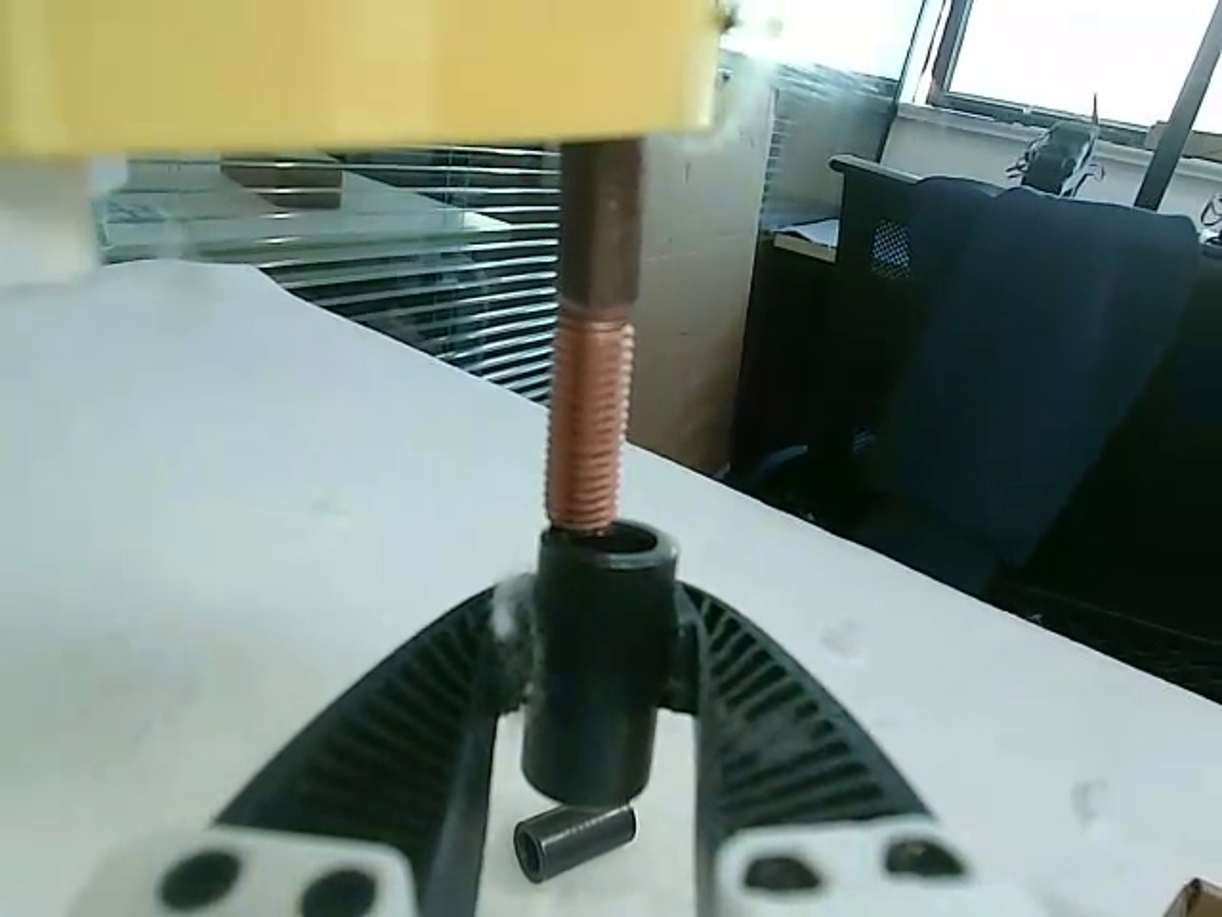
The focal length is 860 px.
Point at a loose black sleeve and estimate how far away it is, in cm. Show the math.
Position in the image: (573, 841)
Opposite edges: (518, 857), (633, 811)
Size in the image = √((633 − 518)² + (857 − 811)²) = 124 px
Actual size ≈ 3.9 cm
Distance = focal length × actual size ÷ size in the image = 860 × 3.9 ÷ 124 = 27.0 cm
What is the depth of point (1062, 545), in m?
0.595
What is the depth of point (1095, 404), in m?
0.489
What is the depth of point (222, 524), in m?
0.386
